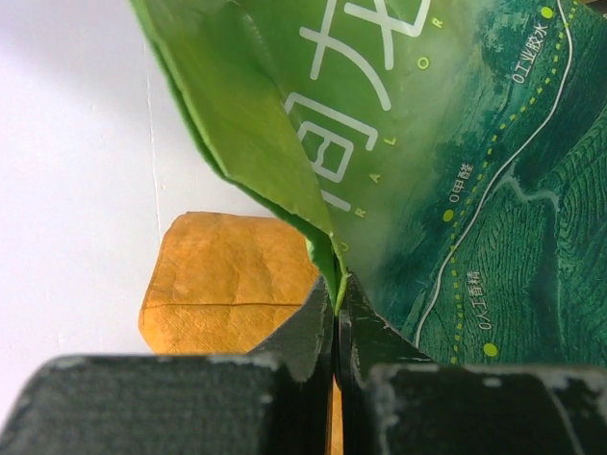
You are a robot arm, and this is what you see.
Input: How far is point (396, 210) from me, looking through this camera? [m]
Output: 0.155 m, roughly.
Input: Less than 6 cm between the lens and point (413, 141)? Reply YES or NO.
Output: NO.
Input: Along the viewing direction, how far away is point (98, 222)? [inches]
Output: 20.1 in from the camera.
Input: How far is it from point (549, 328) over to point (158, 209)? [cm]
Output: They're about 46.7 cm apart.
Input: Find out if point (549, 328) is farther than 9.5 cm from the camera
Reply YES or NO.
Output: YES.
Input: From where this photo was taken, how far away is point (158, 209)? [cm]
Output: The camera is 53.5 cm from point (158, 209).
